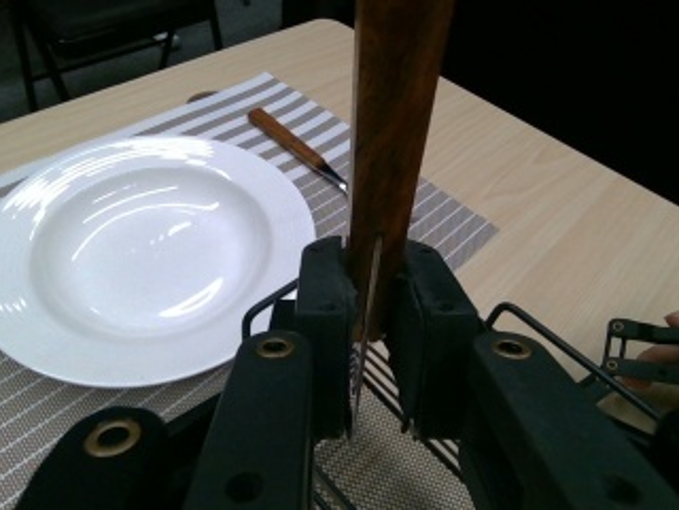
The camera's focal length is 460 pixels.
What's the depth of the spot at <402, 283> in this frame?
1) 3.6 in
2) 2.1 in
1)
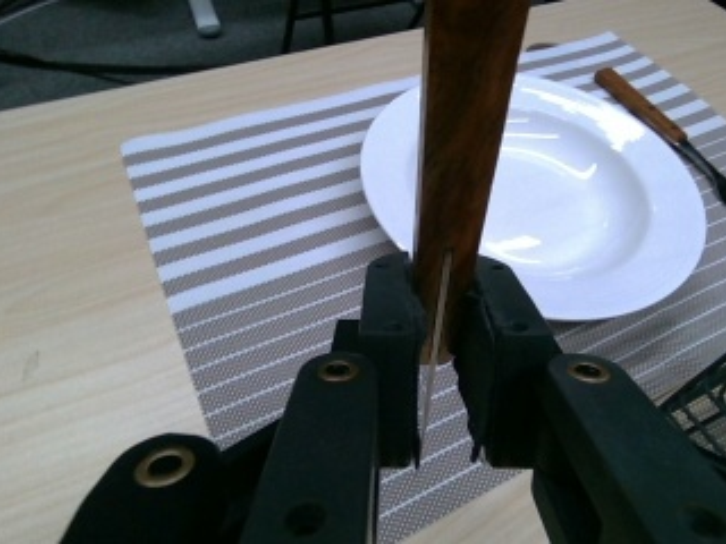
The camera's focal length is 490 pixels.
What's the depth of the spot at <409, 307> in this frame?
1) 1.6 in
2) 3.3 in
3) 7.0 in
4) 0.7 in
2)
